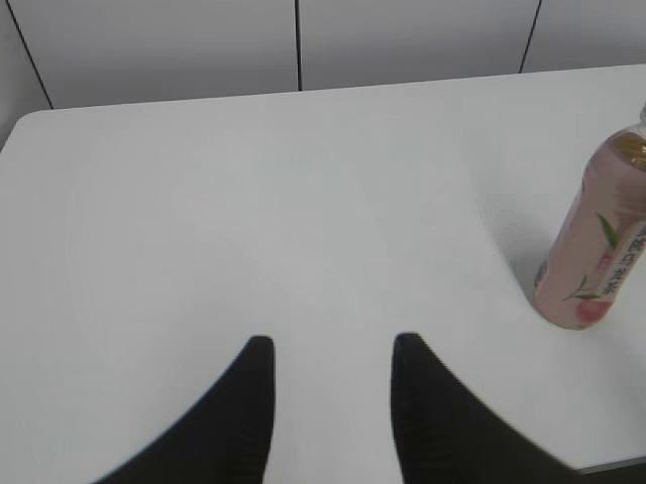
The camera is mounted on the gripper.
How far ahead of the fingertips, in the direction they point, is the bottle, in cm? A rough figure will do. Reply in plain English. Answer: Close to 23cm.
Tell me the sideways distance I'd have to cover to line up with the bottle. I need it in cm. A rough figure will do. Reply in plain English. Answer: Estimate: 20cm to the right.
